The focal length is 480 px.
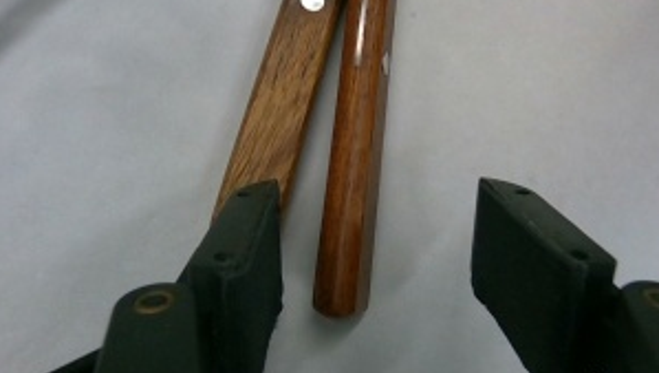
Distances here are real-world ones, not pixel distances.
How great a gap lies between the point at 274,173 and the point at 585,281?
7.0 cm

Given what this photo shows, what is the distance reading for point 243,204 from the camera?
87 mm

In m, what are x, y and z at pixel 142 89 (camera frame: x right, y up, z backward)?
(-0.048, 0.025, -0.123)

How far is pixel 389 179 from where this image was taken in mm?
127

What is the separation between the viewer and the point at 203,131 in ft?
0.403

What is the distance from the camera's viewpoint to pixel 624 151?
13.6 cm

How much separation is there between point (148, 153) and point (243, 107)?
26 mm

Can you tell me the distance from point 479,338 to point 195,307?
84 millimetres

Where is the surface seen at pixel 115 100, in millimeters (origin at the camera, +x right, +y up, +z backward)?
(-54, 22, -121)

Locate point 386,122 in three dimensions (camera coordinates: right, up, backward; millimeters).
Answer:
(16, 17, -129)

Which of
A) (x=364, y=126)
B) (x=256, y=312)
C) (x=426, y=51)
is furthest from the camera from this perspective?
(x=426, y=51)

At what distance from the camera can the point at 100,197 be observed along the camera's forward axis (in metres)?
0.117

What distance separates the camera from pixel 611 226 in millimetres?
132

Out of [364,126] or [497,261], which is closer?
[497,261]

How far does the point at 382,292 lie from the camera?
12.2 centimetres

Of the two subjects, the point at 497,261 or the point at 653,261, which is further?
the point at 653,261

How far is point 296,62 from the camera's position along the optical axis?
0.117 m

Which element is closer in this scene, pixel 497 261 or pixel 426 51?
pixel 497 261

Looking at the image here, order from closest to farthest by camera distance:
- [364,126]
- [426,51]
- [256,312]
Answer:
[256,312]
[364,126]
[426,51]

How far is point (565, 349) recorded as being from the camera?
68 millimetres

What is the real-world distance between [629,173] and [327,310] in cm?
9.7
